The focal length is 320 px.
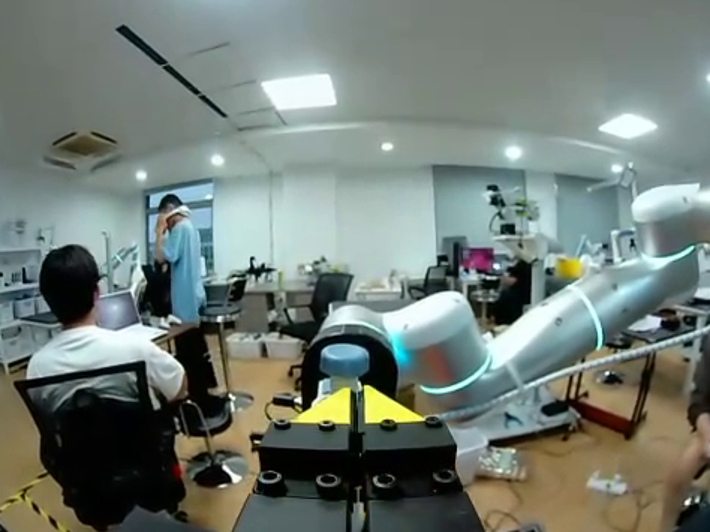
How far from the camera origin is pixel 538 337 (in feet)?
1.132

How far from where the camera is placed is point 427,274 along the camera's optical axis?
4.453 metres

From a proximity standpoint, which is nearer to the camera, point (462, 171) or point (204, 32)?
point (204, 32)

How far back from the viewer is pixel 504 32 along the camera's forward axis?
1565 millimetres

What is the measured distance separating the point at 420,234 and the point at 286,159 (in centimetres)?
235.9

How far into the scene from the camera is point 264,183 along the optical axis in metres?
4.968

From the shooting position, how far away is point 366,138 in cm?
368.2

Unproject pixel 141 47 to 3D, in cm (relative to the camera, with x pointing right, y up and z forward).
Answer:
(-141.3, 146.2, 136.8)

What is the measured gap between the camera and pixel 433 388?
14.32 inches

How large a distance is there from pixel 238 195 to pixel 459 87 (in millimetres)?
3854

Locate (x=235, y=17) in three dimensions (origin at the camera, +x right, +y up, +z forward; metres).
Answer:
(-0.722, 1.517, 1.391)

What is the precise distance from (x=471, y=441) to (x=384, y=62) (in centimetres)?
263.1

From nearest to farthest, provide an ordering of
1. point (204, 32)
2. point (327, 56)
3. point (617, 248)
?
point (204, 32) → point (327, 56) → point (617, 248)

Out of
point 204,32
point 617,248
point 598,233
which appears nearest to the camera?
point 204,32

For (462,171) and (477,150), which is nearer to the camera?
(477,150)

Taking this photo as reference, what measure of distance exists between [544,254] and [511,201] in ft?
1.418

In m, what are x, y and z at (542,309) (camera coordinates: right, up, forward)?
(0.251, -0.057, 0.369)

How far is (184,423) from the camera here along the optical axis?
118.3 centimetres

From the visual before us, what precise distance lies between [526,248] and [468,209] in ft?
10.819

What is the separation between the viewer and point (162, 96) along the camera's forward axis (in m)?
2.141

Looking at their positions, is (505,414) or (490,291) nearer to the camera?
(505,414)

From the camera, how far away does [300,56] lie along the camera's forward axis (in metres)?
1.985

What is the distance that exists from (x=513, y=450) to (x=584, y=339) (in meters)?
1.551
